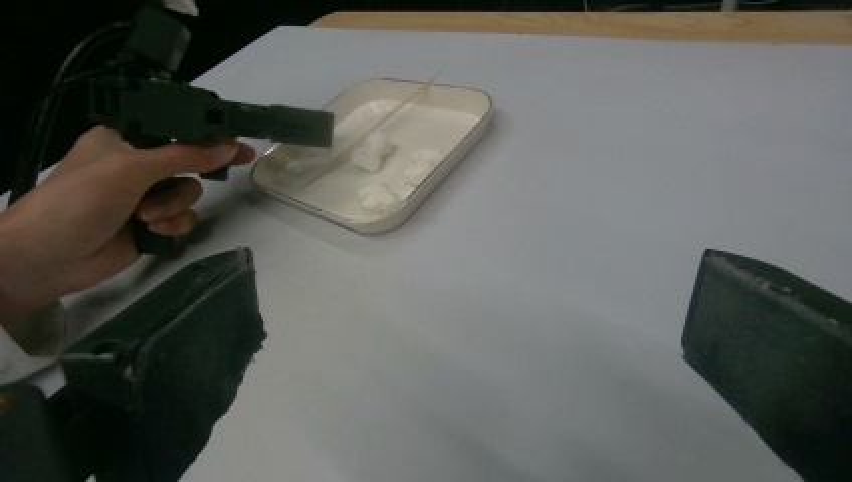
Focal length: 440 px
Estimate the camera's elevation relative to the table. about 7.2 in
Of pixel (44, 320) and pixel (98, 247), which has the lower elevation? pixel (44, 320)
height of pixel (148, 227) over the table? about 1.5 in
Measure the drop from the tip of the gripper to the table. about 3.8 in
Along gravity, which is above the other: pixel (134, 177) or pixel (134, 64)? pixel (134, 64)
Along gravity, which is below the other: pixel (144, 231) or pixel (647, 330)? pixel (647, 330)
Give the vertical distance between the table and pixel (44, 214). about 3.0 in
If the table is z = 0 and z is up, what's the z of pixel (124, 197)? about 2.6 in
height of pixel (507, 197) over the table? about 0.0 in
